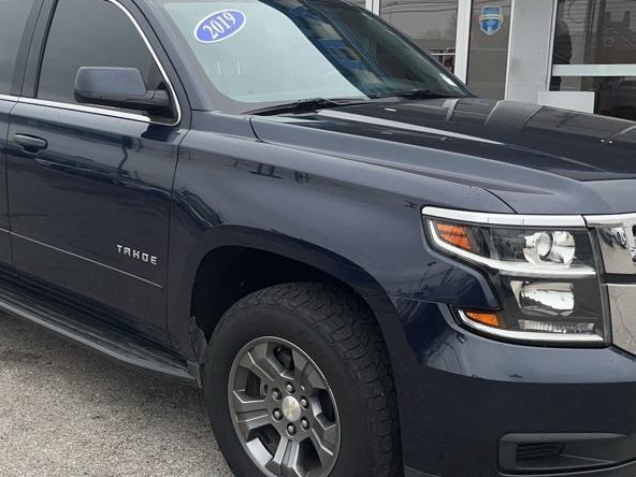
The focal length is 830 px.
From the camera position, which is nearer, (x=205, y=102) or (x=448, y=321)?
(x=448, y=321)

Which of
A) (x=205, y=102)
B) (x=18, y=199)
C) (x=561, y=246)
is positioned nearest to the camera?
(x=561, y=246)

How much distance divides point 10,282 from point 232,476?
5.60ft

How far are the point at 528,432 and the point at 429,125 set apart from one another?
1.17m

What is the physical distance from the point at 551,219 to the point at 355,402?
807 millimetres

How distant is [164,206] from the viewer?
316cm

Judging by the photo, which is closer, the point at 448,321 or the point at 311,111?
the point at 448,321

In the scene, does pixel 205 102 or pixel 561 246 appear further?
pixel 205 102

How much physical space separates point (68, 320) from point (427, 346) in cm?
203

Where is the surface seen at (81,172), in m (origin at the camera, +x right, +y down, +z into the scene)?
(-1.02, -0.29, 3.49)

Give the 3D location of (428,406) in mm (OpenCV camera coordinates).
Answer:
(323, 499, 2494)

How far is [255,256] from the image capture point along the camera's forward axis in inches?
120

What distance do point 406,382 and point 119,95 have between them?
5.10ft

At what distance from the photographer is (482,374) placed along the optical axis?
94.1 inches

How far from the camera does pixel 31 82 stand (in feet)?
12.8

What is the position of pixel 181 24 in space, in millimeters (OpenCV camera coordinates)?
(-572, -894, 3435)

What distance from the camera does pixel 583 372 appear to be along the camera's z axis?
2387 mm

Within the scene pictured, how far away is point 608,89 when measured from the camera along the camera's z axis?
9.56 m

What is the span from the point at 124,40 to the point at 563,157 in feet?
6.26

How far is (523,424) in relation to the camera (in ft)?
7.91

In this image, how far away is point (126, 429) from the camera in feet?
12.1

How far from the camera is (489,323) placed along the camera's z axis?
2.42 metres

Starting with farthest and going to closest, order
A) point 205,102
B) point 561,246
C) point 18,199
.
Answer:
point 18,199 > point 205,102 > point 561,246
